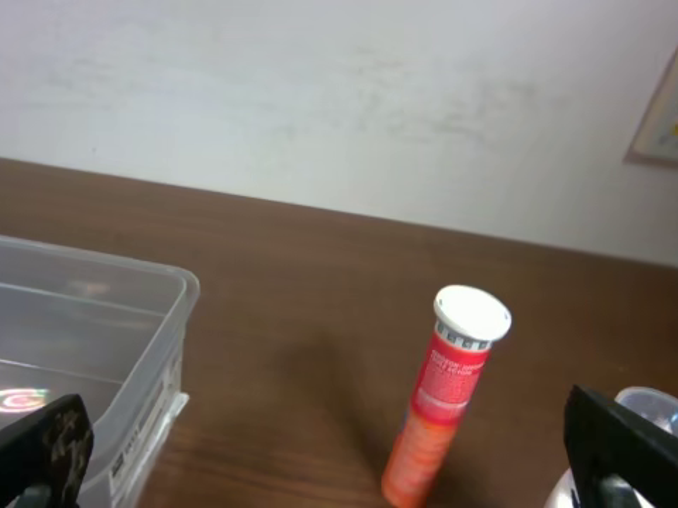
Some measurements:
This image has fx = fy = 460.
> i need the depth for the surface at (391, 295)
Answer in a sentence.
It's 470 mm away.
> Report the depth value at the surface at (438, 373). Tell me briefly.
Roughly 213 mm.
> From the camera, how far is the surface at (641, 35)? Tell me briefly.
Depth: 516 mm.
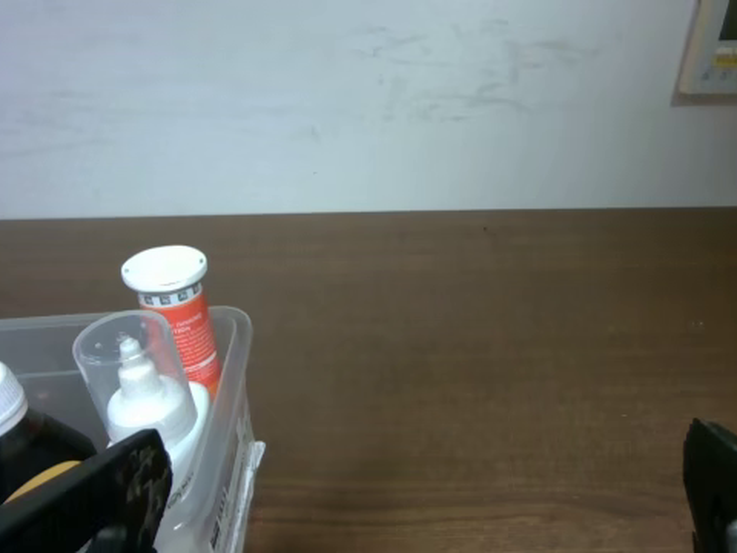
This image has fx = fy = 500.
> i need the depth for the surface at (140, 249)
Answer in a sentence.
It's 563 mm away.
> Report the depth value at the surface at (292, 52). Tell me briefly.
Roughly 538 mm.
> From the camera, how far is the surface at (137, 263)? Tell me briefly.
Depth: 227 mm.
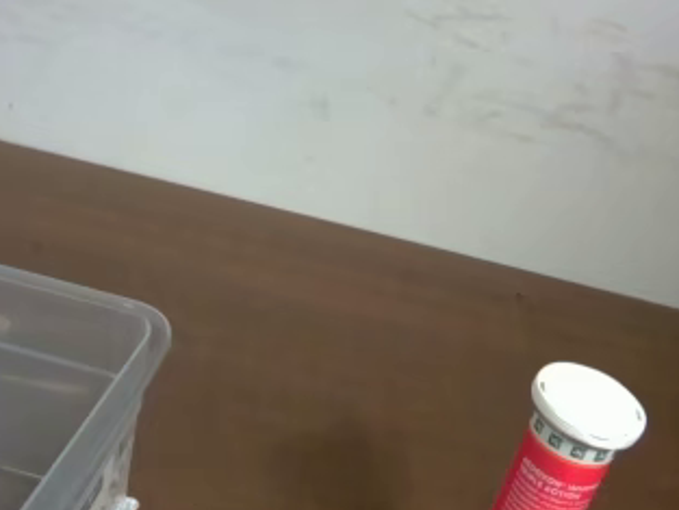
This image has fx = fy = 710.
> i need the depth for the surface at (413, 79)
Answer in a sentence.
It's 577 mm away.
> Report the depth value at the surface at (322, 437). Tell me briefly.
Roughly 375 mm.
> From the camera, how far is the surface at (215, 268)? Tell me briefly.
Depth: 519 mm.
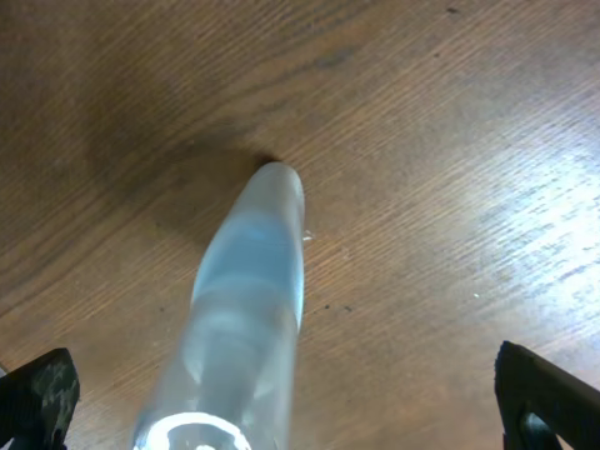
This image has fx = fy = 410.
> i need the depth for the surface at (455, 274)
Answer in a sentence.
It's 215 mm away.
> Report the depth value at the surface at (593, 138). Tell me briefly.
Roughly 194 mm.
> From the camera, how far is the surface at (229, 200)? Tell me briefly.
Depth: 202 mm.
